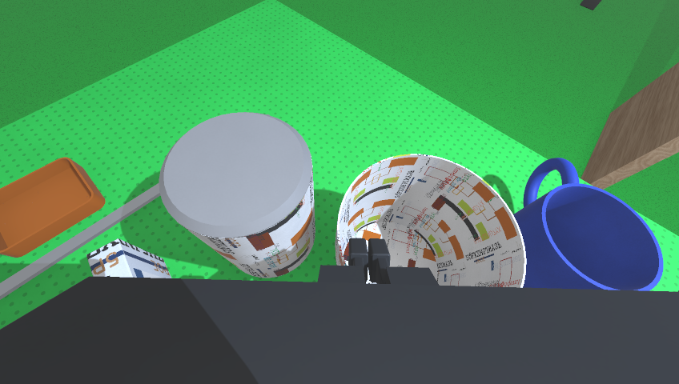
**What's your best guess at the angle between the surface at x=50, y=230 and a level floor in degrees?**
90

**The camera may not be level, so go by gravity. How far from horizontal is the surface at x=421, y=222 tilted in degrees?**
80

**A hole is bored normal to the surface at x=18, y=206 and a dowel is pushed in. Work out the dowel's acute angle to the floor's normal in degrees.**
0

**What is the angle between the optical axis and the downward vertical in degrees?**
28

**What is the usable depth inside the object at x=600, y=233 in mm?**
68

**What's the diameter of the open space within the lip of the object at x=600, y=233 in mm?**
68

